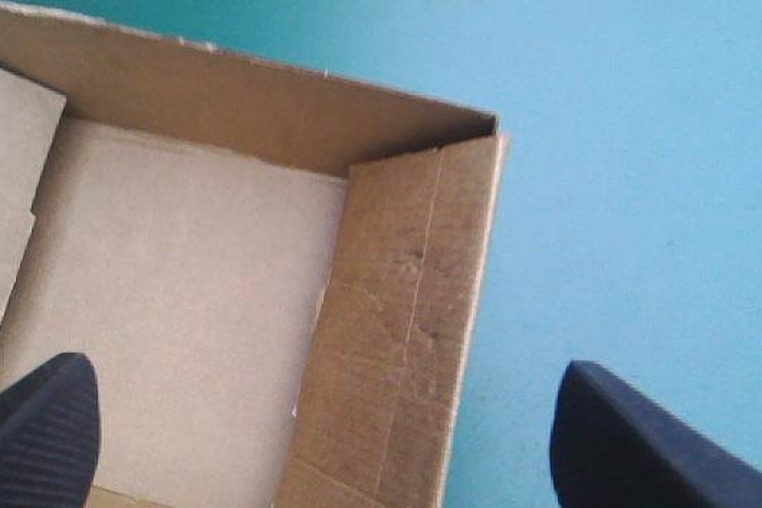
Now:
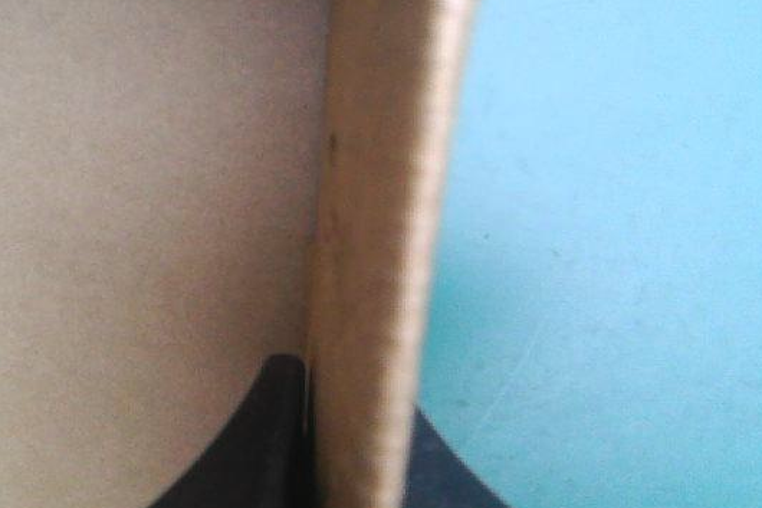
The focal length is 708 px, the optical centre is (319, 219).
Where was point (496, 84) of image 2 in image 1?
[496, 244]
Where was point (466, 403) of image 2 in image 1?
[486, 396]
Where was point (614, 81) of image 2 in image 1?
[550, 245]
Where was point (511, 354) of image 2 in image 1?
[508, 372]
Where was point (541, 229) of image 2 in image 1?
[520, 310]
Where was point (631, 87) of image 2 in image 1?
[558, 247]
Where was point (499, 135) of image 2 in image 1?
[498, 267]
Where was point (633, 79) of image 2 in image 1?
[559, 244]
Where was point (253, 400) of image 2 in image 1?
on the gripper
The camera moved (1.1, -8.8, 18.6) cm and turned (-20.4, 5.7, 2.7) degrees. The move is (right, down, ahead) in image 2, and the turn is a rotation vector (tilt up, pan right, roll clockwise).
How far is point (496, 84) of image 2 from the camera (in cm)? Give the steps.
In image 1: (496, 244)
Lens distortion: small
Corrected for the turn = (496, 244) rotated by (20.4, -5.7, -2.7) degrees = (424, -21)
Shift in y = -21 - 84 = -105 px
Pixels from centre = -21 - 219 = -240 px
Depth = (focal length × move down - pixels from centre × move ahead) / shift = (708 × (-8.8) - (-240) × 18.6) / (-105) = (-6230.4 - (-4464)) / (-105) = -1766.4 / (-105) = 16.8 cm
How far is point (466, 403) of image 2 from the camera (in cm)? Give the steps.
In image 1: (486, 396)
Lens distortion: small
Corrected for the turn = (486, 396) rotated by (20.4, -5.7, -2.7) degrees = (412, 133)
Shift in y = 133 - 403 = -270 px
Pixels from centre = 133 - 219 = -86 px
Depth = (focal length × move down - pixels from centre × move ahead) / shift = (708 × (-8.8) - (-86) × 18.6) / (-270) = (-6230.4 - (-1599.6)) / (-270) = -4630.8 / (-270) = 17.2 cm
